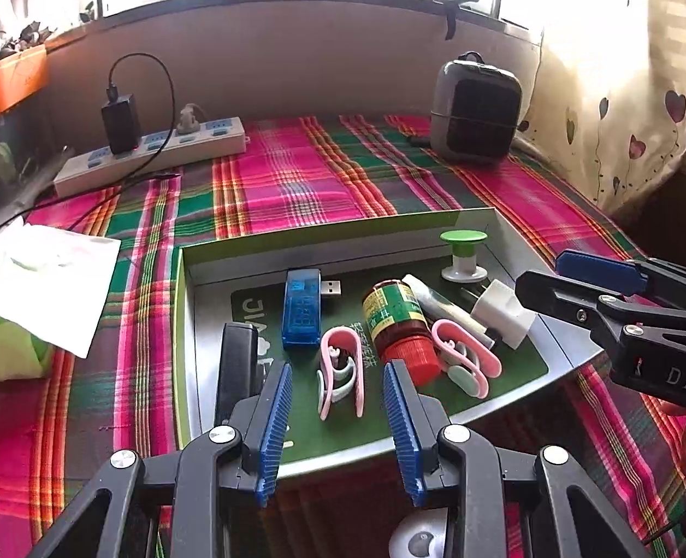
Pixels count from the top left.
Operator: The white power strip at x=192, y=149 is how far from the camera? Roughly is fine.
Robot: 35 centimeters.
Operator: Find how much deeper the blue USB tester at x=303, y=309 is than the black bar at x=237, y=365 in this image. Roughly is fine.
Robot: 4 centimeters.
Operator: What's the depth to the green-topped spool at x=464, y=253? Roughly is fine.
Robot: 22 centimeters.
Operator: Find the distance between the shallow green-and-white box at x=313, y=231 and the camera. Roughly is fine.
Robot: 22 centimeters.
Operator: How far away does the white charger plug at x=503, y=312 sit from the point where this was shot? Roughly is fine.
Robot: 20 centimeters.
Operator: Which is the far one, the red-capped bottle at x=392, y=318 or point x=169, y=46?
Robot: Point x=169, y=46.
